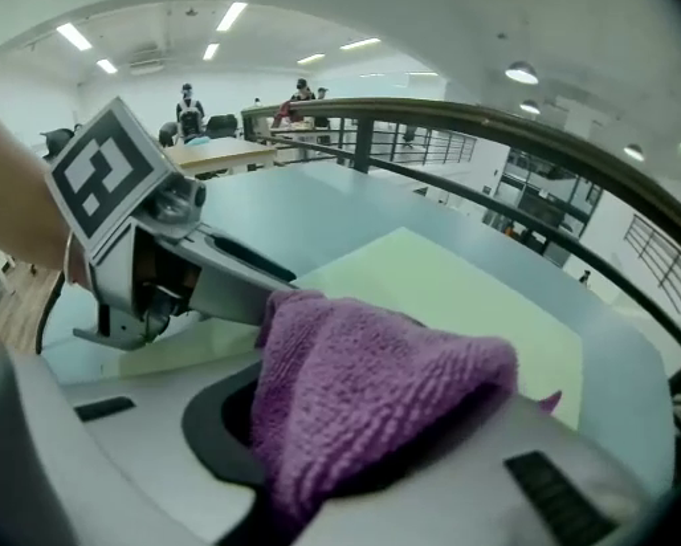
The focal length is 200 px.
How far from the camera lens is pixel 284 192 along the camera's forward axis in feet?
1.498

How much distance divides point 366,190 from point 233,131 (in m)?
2.726

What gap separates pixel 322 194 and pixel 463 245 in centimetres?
33.6

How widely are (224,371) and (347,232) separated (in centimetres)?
31.3

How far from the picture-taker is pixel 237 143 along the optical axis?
1144 millimetres

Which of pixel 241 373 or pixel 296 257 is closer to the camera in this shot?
pixel 241 373

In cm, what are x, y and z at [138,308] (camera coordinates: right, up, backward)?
(-11.3, -2.5, -8.1)

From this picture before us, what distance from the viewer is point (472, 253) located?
0.348m

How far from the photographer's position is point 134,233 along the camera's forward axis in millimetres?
65

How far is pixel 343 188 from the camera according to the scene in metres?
0.516

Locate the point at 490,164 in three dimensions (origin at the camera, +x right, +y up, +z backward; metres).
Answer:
(4.883, 3.182, -5.107)

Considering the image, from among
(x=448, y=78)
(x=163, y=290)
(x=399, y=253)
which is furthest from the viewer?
(x=448, y=78)

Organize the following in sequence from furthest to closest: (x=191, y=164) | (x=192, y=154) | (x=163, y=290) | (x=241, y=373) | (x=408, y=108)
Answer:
(x=192, y=154), (x=191, y=164), (x=408, y=108), (x=163, y=290), (x=241, y=373)

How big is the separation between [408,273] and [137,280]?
212 mm

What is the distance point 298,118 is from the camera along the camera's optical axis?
0.943m

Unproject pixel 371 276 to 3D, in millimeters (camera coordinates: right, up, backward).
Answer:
(29, -3, -189)

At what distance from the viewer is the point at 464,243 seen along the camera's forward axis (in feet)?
1.226

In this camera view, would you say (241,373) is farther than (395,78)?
No

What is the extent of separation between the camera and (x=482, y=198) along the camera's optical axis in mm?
510

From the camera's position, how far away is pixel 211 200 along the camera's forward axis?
386 millimetres

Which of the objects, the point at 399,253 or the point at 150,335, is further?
the point at 399,253

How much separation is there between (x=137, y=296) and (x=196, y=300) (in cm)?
3.7

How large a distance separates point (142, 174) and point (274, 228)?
275mm
